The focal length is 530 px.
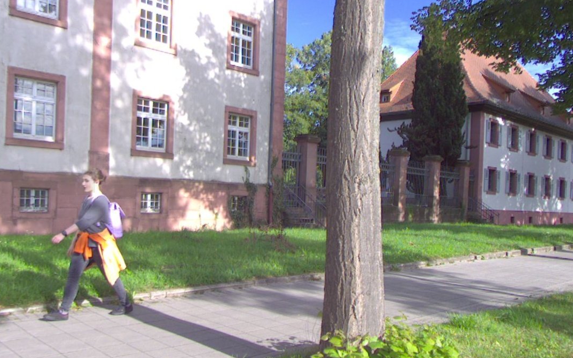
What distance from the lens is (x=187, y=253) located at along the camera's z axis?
956 centimetres

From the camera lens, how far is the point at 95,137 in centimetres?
1519

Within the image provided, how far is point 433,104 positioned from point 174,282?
27.4m

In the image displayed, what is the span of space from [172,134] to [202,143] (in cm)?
132

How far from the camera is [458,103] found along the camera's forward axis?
31.1 metres

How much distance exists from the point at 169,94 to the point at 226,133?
105 inches

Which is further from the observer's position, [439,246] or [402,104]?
[402,104]

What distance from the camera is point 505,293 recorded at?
8.35 metres

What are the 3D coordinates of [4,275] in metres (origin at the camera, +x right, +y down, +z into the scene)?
(-3.51, 1.15, 6.24)

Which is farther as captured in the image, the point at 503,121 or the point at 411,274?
the point at 503,121

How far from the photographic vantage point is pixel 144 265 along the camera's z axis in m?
8.07

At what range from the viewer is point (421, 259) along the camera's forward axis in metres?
11.3

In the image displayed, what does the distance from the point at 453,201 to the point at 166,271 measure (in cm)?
2960

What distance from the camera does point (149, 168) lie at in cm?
1656

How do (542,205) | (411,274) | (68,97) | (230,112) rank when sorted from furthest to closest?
(542,205)
(230,112)
(68,97)
(411,274)

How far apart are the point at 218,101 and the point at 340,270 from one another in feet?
35.4

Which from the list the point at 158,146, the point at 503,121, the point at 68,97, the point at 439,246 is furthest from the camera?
the point at 503,121

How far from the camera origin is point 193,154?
17.9 m

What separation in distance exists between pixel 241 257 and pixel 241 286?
183 centimetres

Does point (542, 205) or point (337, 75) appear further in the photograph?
point (542, 205)

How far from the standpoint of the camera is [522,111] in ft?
120

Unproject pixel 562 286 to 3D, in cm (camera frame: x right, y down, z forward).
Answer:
(467, 178, 950)

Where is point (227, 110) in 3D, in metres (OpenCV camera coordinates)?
(-2.14, -2.36, 18.95)
